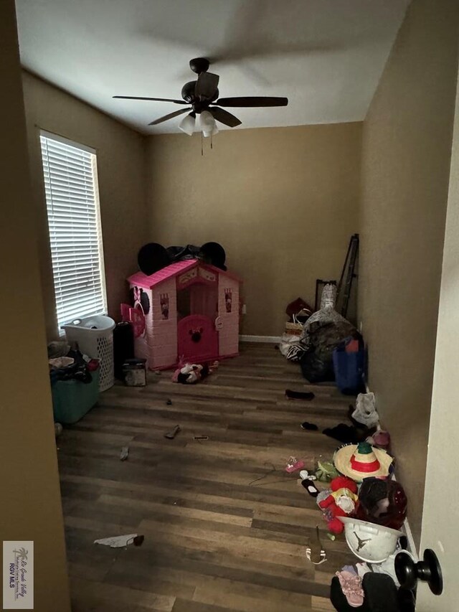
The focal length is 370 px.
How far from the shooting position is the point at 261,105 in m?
2.64

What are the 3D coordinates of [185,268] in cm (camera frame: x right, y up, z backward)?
(-44, 37, -366)

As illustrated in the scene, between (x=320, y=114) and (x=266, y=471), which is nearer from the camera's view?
(x=266, y=471)

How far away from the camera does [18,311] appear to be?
2.97ft

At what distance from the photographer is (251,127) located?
416cm

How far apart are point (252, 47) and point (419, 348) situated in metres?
2.13

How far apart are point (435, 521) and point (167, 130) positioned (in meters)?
4.49

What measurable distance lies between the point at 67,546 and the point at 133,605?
0.45 m

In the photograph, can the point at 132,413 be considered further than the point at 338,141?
No

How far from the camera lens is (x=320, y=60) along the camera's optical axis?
2.53 m

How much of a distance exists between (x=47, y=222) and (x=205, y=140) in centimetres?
222

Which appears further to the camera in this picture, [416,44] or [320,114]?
[320,114]

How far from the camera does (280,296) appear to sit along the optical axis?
175 inches

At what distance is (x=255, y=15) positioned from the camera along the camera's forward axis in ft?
6.59

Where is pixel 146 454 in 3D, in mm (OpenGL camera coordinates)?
(-521, -934, -2311)

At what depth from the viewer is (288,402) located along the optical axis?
3016 millimetres

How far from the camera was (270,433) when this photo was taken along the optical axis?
253 cm

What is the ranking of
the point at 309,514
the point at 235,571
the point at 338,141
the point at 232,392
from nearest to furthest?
1. the point at 235,571
2. the point at 309,514
3. the point at 232,392
4. the point at 338,141

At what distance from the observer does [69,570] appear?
150 cm

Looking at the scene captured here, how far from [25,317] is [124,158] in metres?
3.57

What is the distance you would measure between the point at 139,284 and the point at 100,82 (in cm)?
177

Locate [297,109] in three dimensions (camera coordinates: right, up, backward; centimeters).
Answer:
(66, 190, -354)

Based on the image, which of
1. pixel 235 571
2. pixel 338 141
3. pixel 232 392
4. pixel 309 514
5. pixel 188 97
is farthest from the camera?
pixel 338 141
